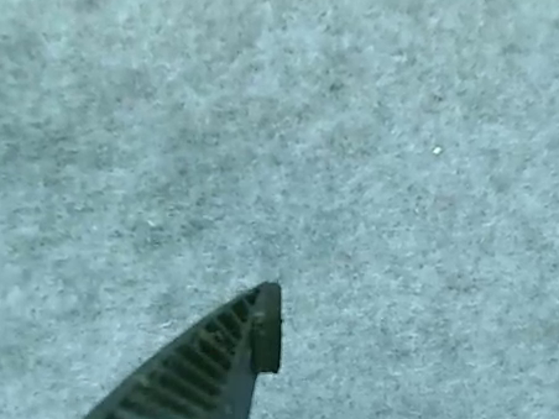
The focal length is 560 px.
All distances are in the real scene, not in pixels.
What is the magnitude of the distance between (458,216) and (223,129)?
72 mm

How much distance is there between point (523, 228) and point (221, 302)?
0.299 feet

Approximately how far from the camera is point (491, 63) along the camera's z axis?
5.99 inches

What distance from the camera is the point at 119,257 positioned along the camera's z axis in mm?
163

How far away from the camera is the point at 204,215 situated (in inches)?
6.33

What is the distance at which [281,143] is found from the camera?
0.513 feet

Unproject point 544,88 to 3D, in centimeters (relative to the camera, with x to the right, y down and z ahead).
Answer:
(7.5, -3.4, 15.3)

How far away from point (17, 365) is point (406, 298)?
0.11 m

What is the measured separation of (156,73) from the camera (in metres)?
0.15

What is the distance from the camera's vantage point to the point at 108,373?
0.17m

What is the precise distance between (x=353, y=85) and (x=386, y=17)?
0.02m

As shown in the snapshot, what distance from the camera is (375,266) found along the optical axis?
162mm

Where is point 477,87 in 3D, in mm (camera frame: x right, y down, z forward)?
(56, -35, 153)

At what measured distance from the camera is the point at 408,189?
0.518 feet

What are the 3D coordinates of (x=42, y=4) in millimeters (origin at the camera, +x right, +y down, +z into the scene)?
(-62, -54, 152)

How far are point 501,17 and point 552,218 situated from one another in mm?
59

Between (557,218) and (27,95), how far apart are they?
0.15 metres

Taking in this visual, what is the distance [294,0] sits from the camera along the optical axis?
15.0cm
